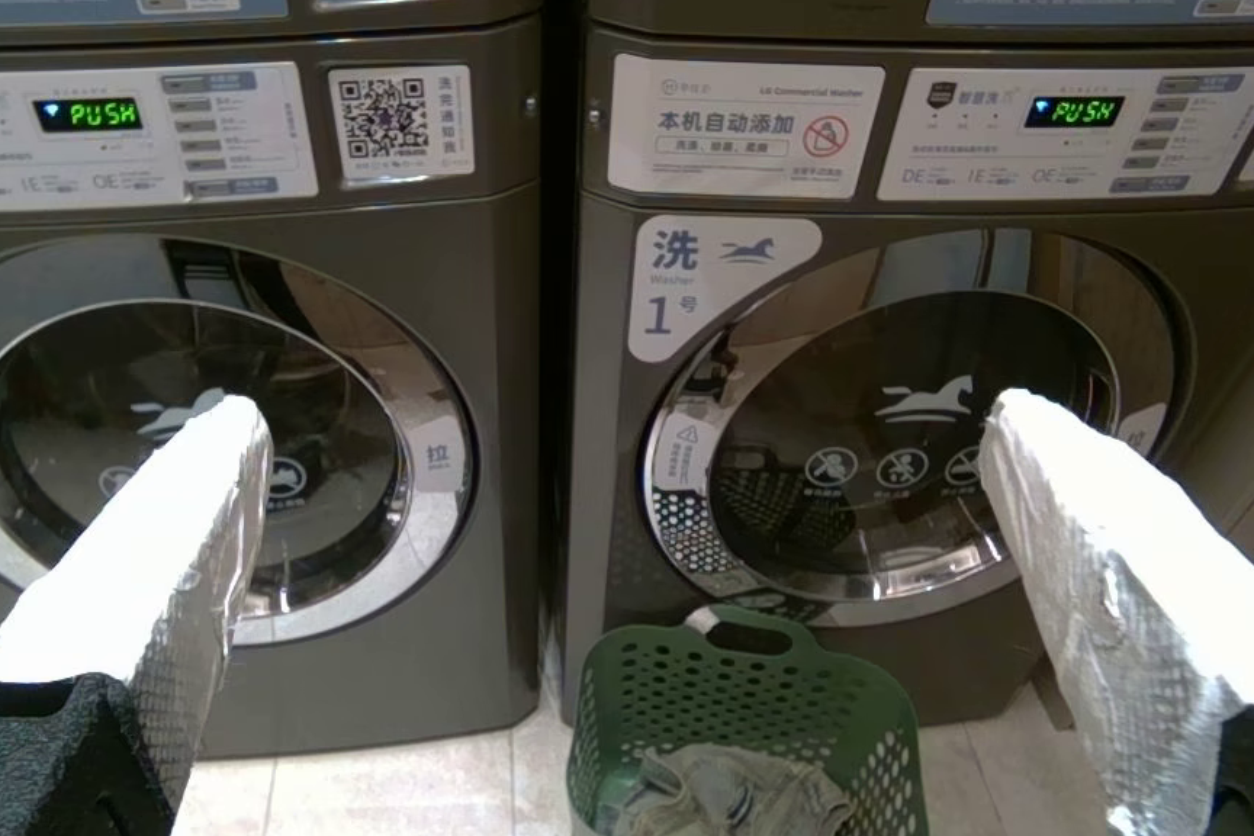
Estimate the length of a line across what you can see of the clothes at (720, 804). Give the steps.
Actual size ≈ 26.1 cm
Opposite edges: (632, 784), (835, 832)
Size in the image = √((835 − 632)² + (832 − 784)²) = 209 px
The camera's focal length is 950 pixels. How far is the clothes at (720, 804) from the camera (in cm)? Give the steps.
Depth = focal length × actual size / size in the image = 950 × 26.1 / 209 = 118.6 cm
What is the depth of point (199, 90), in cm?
65.4
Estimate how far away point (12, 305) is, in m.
0.773
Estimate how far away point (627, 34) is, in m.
0.652
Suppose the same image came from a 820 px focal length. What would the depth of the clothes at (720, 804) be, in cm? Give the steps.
Depth = focal length × actual size / size in the image = 820 × 26.1 / 209 = 102.4 cm
